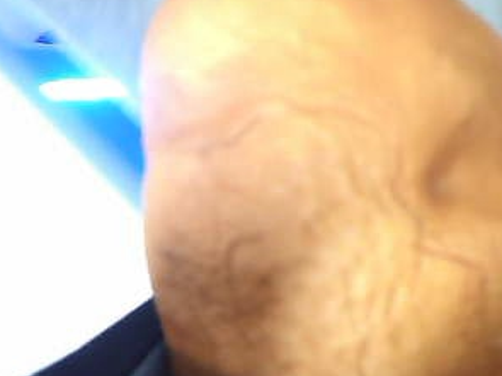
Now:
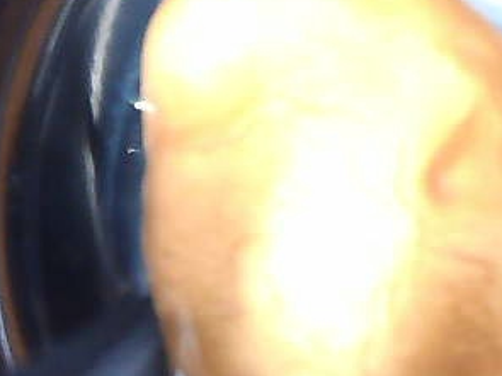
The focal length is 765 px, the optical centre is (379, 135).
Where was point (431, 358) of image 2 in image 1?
moved
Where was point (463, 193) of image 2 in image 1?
moved
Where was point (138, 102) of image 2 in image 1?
out of view
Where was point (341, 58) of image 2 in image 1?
moved
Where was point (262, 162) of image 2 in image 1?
moved
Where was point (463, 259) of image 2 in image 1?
moved
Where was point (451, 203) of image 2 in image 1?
moved
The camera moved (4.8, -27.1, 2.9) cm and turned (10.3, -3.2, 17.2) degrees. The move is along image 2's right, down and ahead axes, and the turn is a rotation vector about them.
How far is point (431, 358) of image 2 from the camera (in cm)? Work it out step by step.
Match in image 1: it moved, so can't triangulate
Depth by eye ~ 8.7 cm
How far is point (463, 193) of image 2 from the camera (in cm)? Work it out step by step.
Match in image 1: it moved, so can't triangulate
Depth by eye ~ 9.0 cm
